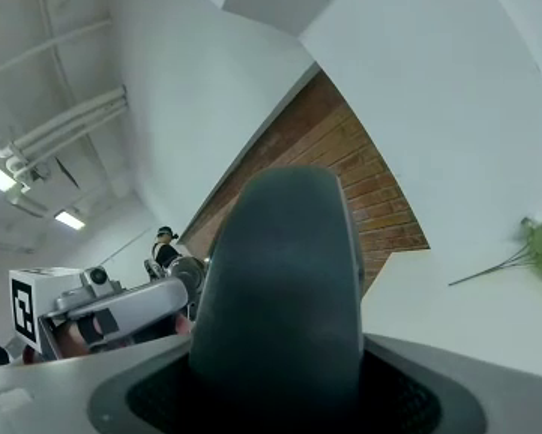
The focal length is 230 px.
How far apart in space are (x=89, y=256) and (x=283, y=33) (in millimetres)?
5474

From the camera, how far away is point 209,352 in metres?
0.069

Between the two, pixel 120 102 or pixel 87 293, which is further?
pixel 120 102

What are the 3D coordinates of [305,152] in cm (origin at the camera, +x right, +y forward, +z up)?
(15.3, 99.0, 29.1)

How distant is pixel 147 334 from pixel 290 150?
0.991 meters

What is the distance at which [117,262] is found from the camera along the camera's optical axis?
4389 millimetres

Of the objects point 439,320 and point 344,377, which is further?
point 439,320

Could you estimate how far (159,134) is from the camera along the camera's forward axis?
5.724 ft

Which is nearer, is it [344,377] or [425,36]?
[344,377]

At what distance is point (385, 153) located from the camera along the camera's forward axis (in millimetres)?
539

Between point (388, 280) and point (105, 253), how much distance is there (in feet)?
17.838

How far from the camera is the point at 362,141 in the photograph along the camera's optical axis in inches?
30.02

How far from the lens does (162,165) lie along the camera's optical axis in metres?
2.180

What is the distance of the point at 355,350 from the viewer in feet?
0.224

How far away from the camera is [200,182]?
1717mm

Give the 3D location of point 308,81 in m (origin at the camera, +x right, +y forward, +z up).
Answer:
(0.126, 0.718, 0.472)

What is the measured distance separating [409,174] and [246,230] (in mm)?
575

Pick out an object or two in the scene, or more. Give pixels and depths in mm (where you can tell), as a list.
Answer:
- small green flower sprig (541, 248)
- handset (272, 281): 79 mm
